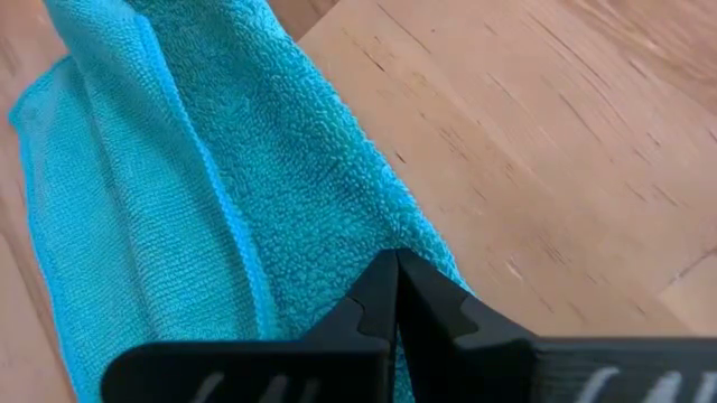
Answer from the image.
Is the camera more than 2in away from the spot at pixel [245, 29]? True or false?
true

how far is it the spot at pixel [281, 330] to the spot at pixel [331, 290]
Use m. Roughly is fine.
0.02m

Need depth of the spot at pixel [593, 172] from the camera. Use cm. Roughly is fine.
10cm

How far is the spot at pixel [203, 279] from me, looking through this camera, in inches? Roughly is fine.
5in

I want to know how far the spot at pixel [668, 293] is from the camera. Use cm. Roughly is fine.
9cm

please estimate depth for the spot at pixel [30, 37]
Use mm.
181mm

